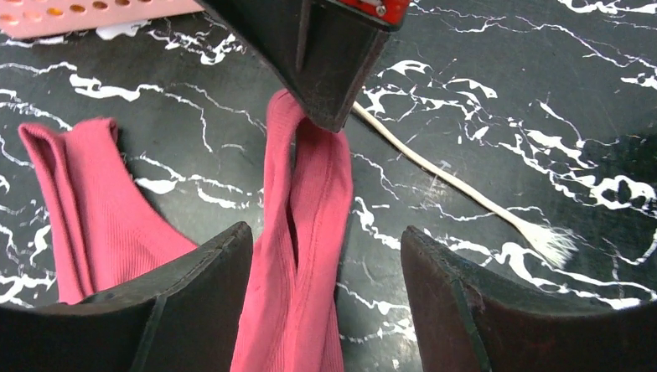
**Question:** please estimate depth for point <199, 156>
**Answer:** 24.5cm

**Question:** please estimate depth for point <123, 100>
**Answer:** 25.4cm

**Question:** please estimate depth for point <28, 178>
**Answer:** 23.9cm

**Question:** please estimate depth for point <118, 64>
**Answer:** 26.1cm

